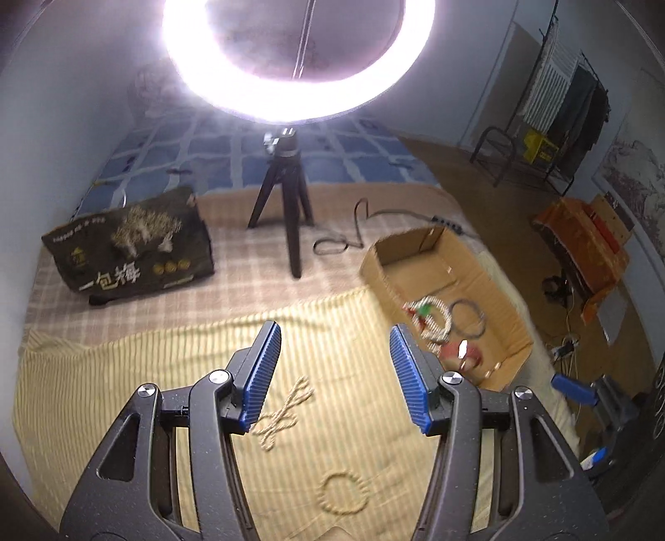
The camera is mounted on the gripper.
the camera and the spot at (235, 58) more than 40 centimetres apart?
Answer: no
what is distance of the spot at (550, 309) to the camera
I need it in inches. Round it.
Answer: 35 inches
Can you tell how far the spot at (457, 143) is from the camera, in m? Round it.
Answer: 1.84 metres
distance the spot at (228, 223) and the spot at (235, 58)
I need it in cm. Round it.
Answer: 29 centimetres
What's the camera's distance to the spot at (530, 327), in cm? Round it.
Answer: 38 centimetres
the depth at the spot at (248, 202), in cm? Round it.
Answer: 45 centimetres
